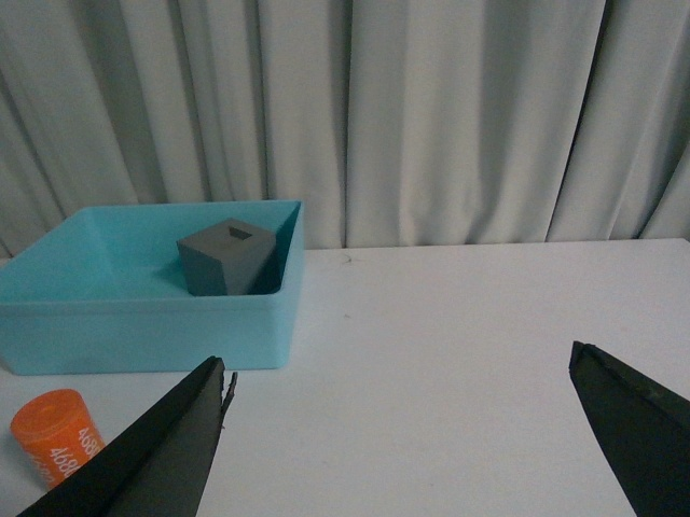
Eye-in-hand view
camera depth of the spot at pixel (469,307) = 55.2 centimetres
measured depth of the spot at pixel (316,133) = 59.3 centimetres
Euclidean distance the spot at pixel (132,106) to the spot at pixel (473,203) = 51.2 centimetres
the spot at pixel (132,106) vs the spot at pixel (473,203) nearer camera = The spot at pixel (132,106)
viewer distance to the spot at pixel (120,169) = 62.1 centimetres
